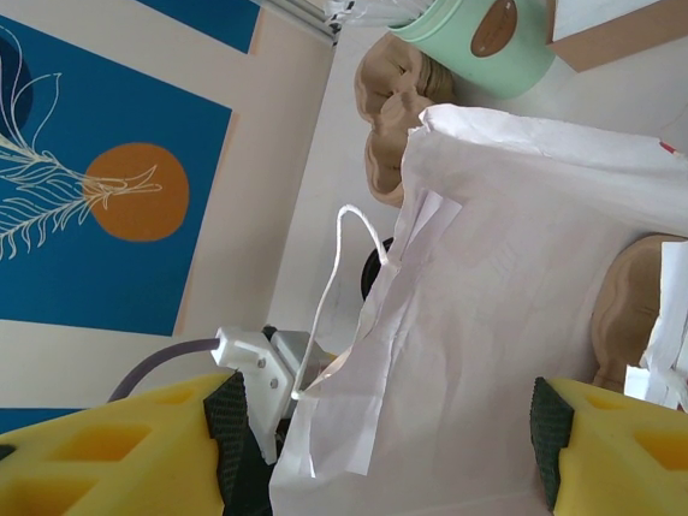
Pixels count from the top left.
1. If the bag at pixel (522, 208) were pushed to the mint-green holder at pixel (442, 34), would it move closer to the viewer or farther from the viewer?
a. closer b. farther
b
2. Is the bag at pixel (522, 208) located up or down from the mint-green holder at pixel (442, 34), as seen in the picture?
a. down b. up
a
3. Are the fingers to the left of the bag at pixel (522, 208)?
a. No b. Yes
b
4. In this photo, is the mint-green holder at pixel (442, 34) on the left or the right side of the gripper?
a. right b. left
a
